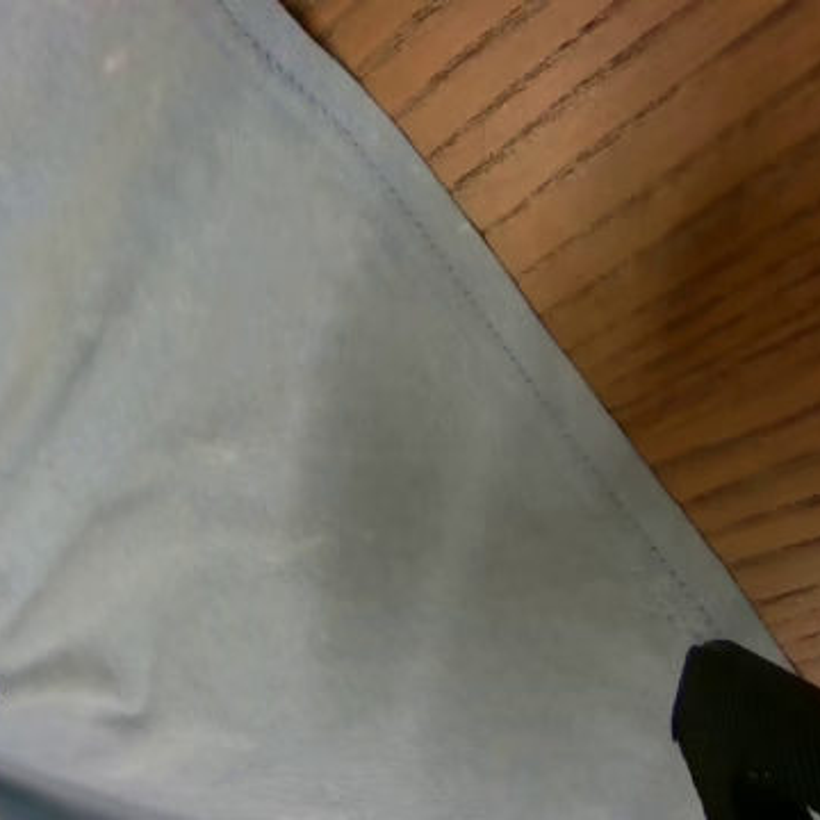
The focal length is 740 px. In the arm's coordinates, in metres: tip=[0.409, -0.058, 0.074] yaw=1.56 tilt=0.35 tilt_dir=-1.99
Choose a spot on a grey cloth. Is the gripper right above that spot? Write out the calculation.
Grey cloth: pixel (99, 390)
Going straight down, the gripper lands at: (448, 462)
Error right in the image ~ -0.094 m
Error up in the image ~ 0.008 m
Image right, in the arm's axes = (cos(yaw), sin(yaw)) = (cos(1.56), sin(1.56)) = (0.011, 1.000)
Image up, in the arm's axes = (-sin(yaw), cos(yaw)) = (-1.000, 0.011)
Move = error right * image right + error up * image up = -0.094 * (0.011, 1.000) + 0.008 * (-1.000, 0.011) = (-0.009, -0.094) m
New position = tip + move = (0.409, -0.058) + (-0.009, -0.094) = (0.400, -0.152) m
Length of the move = sqrt((-0.009)**2 + (-0.094)**2) = 0.094 m
Lined up (within 0.02 m)? 0.094 >= 0.02, so no
